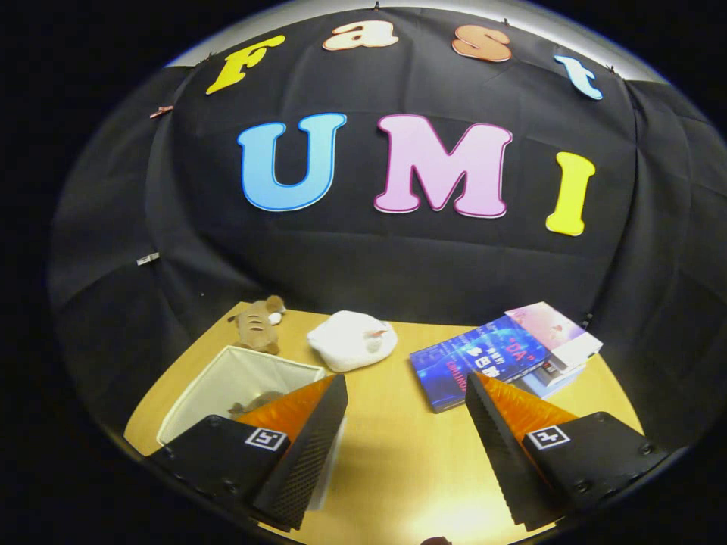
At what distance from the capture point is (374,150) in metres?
0.573

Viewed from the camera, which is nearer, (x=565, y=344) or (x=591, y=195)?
(x=565, y=344)

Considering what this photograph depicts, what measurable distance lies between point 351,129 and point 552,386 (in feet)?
2.771

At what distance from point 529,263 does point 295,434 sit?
805 mm

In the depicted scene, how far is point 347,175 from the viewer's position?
61.3 cm

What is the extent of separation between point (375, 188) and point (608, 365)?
1.189 m

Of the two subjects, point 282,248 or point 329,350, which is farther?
point 282,248

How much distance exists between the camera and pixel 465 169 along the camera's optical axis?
0.562 metres

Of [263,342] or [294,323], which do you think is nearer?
[263,342]

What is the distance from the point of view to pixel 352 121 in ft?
1.775

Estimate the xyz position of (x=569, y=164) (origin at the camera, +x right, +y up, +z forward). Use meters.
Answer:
(0.598, 0.398, 0.488)

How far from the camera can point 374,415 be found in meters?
0.390

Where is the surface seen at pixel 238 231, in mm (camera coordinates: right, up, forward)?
(-416, 155, 738)

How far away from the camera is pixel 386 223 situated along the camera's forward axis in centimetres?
66.1

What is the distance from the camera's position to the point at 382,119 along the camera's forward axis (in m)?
0.528

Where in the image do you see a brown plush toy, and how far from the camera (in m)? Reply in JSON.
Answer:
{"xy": [258, 323], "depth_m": 0.617}

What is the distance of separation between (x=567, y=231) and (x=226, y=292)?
4.045ft

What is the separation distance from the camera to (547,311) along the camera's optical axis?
20.42 inches

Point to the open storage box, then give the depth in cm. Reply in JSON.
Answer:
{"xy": [237, 389], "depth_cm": 37.6}
